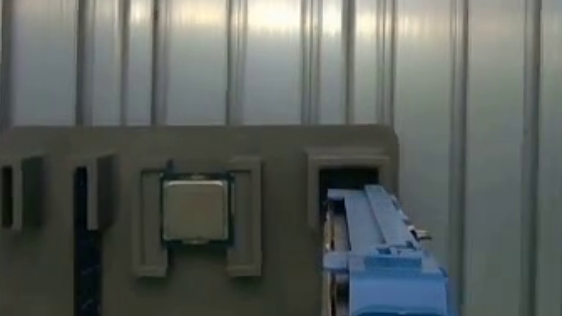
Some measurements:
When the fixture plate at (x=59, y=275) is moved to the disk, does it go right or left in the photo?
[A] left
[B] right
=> [B]
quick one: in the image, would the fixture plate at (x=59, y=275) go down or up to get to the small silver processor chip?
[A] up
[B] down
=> [A]
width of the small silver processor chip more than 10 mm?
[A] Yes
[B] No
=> [A]
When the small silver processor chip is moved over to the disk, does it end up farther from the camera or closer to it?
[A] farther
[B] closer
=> [B]
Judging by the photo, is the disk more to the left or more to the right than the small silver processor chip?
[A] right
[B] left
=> [A]
